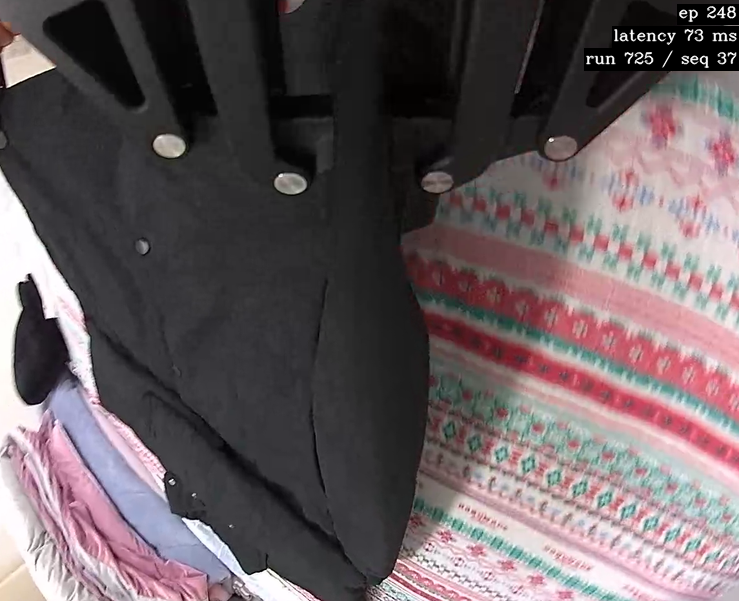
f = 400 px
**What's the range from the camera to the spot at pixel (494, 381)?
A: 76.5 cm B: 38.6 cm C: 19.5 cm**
C

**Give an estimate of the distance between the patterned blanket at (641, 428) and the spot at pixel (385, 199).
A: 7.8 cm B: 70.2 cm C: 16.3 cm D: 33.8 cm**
C

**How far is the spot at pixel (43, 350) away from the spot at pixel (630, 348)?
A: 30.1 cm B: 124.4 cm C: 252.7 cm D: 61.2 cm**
B

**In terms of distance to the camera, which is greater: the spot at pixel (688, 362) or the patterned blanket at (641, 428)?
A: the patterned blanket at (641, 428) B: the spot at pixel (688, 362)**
A

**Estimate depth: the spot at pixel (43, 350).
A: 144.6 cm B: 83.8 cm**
B

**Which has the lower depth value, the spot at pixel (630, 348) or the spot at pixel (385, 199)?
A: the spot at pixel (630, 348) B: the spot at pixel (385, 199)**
B

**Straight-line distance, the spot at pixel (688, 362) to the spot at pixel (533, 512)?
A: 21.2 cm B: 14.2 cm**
B

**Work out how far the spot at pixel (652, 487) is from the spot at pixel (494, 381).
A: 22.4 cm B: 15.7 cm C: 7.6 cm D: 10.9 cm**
D

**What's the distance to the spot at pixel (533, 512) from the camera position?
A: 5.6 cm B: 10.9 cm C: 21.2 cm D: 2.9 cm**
C

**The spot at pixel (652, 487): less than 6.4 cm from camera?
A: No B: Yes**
A

